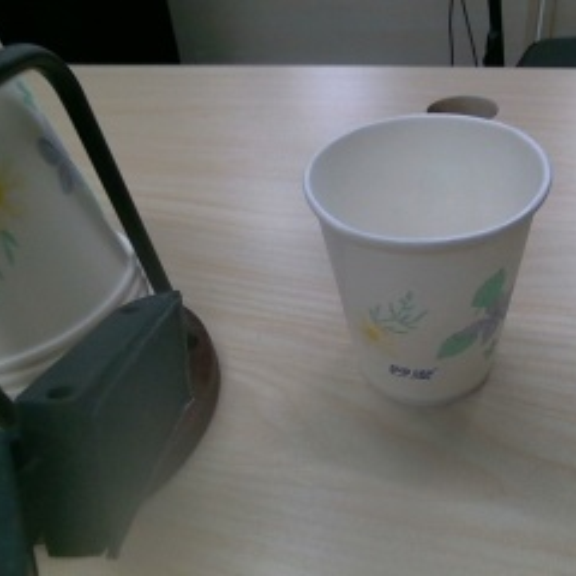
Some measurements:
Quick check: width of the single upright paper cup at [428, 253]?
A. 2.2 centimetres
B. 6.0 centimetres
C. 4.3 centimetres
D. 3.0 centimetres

B

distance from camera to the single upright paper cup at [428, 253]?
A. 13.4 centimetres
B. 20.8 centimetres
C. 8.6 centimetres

A

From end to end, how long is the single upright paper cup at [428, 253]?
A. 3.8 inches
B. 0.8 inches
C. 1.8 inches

A

